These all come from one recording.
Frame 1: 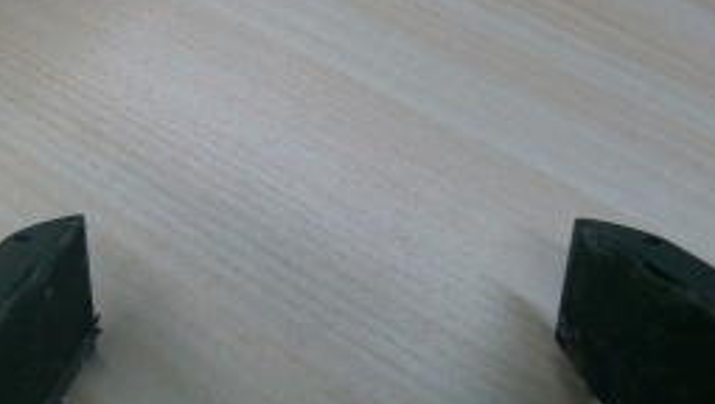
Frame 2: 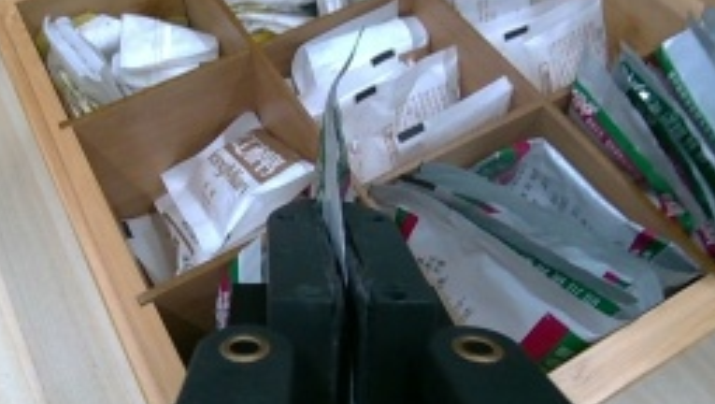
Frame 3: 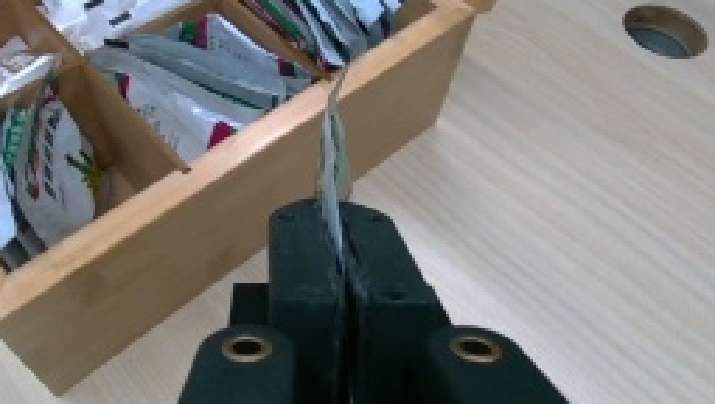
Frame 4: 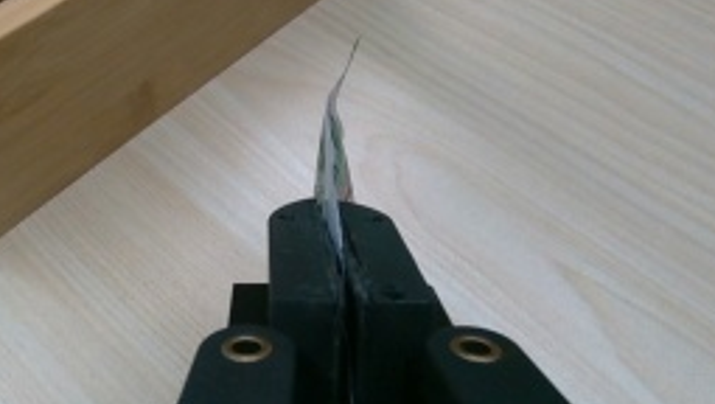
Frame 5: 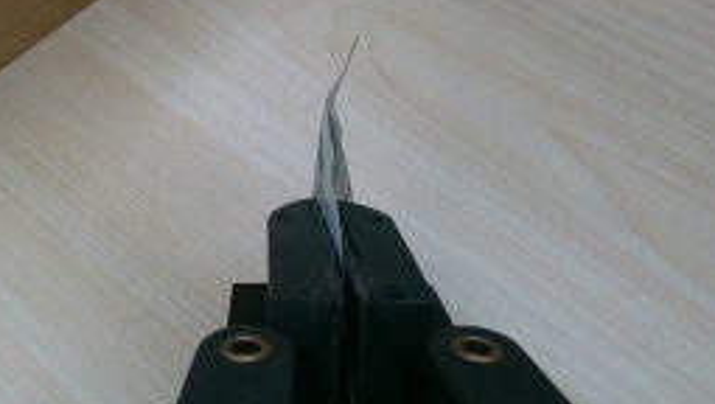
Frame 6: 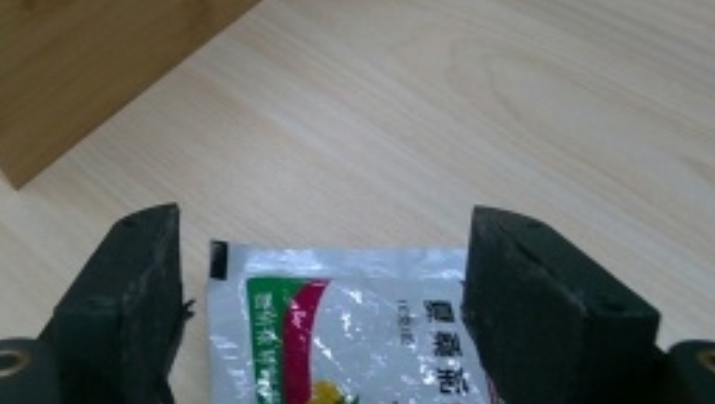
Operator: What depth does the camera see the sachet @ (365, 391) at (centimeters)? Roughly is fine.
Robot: The camera is 14 cm from the sachet @ (365, 391).
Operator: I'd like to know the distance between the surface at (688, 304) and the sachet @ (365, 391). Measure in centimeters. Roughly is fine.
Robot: Close to 10 cm.
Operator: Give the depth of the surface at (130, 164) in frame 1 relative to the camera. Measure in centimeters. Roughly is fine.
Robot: It's roughly 11 cm from the lens.
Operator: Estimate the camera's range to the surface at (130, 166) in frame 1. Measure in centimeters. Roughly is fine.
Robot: Approximately 11 cm.
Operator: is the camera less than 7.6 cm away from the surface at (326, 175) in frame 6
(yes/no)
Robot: no
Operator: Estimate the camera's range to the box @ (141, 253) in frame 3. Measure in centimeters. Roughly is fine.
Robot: Looks like 20 cm.
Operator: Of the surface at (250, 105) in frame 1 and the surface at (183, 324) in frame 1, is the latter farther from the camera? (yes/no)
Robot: no
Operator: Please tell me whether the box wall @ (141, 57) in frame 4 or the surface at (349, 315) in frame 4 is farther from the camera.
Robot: Looks like the box wall @ (141, 57) in frame 4.
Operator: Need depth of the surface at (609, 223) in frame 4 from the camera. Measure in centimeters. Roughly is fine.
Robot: 24 cm.
